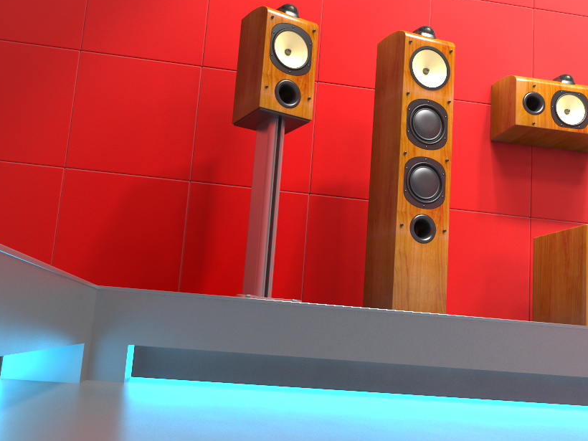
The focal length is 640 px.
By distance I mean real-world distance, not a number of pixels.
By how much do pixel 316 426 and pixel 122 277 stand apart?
5.06 feet

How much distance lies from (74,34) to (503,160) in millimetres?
1925

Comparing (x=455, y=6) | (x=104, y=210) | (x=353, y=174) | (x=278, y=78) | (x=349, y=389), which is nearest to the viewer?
(x=349, y=389)

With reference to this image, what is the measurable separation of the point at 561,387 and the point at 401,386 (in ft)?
1.80

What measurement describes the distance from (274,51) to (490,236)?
129cm

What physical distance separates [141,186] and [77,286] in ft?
3.88

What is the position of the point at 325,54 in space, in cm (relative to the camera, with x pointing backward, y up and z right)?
(-280, 73, 14)

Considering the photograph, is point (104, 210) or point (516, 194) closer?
point (104, 210)

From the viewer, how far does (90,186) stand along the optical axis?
100 inches

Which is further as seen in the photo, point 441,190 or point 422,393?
point 441,190

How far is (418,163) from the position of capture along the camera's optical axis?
2184 millimetres

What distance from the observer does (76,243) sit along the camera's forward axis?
8.22ft

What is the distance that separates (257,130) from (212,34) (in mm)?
707

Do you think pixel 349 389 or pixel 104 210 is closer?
pixel 349 389

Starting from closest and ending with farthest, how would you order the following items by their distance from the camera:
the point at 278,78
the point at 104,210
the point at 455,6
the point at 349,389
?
1. the point at 349,389
2. the point at 278,78
3. the point at 104,210
4. the point at 455,6

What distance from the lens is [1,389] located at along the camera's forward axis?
1.35 m

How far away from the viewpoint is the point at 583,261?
218 centimetres

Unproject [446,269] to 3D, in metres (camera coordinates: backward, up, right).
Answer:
(-2.17, -0.17, 0.52)

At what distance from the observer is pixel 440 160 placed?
2222mm

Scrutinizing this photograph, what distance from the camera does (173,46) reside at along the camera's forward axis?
270cm

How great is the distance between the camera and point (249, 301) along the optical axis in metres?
1.79

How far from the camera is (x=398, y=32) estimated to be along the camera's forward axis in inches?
90.8

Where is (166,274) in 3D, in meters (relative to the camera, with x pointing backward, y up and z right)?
(-2.54, -0.22, -0.51)
